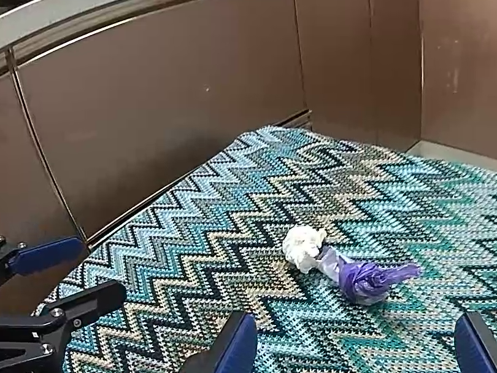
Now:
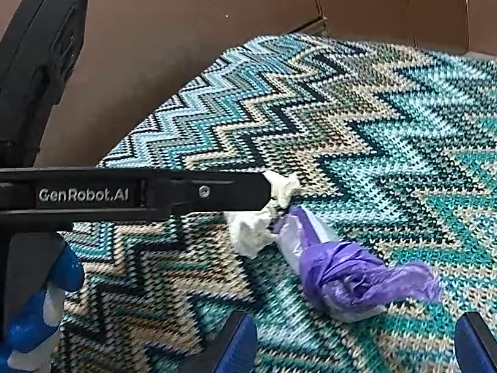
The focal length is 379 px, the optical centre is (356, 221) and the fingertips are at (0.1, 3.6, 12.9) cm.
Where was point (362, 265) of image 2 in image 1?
[378, 272]
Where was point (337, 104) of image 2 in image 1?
[340, 187]
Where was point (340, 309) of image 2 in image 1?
[365, 295]
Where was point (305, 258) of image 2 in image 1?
[343, 271]
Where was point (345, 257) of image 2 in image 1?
[367, 268]
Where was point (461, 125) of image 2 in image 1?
[422, 204]
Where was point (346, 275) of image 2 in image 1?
[370, 276]
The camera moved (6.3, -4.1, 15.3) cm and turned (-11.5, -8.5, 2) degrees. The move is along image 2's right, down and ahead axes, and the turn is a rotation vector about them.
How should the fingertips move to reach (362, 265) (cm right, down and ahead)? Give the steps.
Match in image 1: (378, 272)
Lens distortion: small
Corrected for the turn = (378, 272) rotated by (11.5, 8.5, -2) degrees = (436, 194)
Disparity in x = 436 - 362 = 74 px
Pixels from centre = 436 - 356 = 80 px
Depth = (focal length × move right - pixels from centre × move ahead) / disparity = (379 × 6.3 - 80 × 15.3) / 74 = (2387.7 - 1224) / 74 = 1163.7 / 74 = 15.7 cm
Right of the camera = (x - centre x) × depth / focal length = (362 - 356) × 15.7 / 379 = 0.2 cm
Down from the camera = (y - centre y) × depth / focal length = (265 - 221) × 15.7 / 379 = 1.8 cm
From the fingertips = (right, down, depth) - fingertips = (0.2, 1.8, 15.7) - (0.1, 3.6, 12.9) = (0.1, -1.8, 2.8) cm
Would the fingertips close on that exact spot? no
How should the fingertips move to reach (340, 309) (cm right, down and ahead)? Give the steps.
Match in image 1: (365, 295)
Lens distortion: small
Corrected for the turn = (365, 295) rotated by (11.5, 8.5, -2) degrees = (423, 217)
Disparity in y = 217 - 309 = -92 px
Pixels from centre = 217 - 221 = -4 px
Depth = (focal length × move down - pixels from centre × move ahead) / disparity = (379 × (-4.1) - (-4) × 15.3) / (-92) = (-1553.9 - (-61.2)) / (-92) = -1492.7 / (-92) = 16.2 cm
Right of the camera = (x - centre x) × depth / focal length = (340 - 356) × 16.2 / 379 = -0.7 cm
Down from the camera = (y - centre y) × depth / focal length = (309 - 221) × 16.2 / 379 = 3.8 cm
From the fingertips = (right, down, depth) - fingertips = (-0.7, 3.8, 16.2) - (0.1, 3.6, 12.9) = (-0.8, 0.2, 3.3) cm
Would the fingertips close on that exact spot? no
